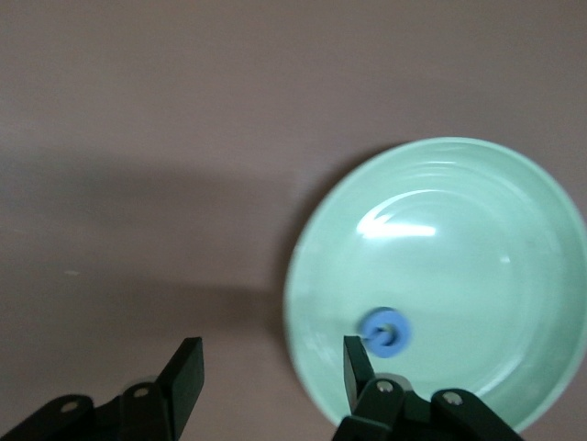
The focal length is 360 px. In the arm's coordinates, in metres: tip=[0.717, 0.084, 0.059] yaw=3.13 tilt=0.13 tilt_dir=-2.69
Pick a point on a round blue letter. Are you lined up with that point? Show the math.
Round blue letter: pixel (384, 333)
Going straight down, the gripper lands at: (266, 311)
Offset right in the image ~ 0.076 m
Offset up in the image ~ -0.017 m
Image right, in the arm's axes = (cos(yaw), sin(yaw)) = (cos(3.13), sin(3.13)) = (-1.000, 0.012)
Image up, in the arm's axes = (-sin(yaw), cos(yaw)) = (-0.012, -1.000)
Move = offset right * image right + offset up * image up = 0.076 * (-1.000, 0.012) + (-0.017) * (-0.012, -1.000) = (-0.076, 0.018) m
Goal = tip + move = (0.717, 0.084) + (-0.076, 0.018) = (0.641, 0.102) m
Distance to move = sqrt((-0.076)**2 + 0.018**2) = 0.078 m
Lined up (within 0.02 m)? 0.078 >= 0.02, so no
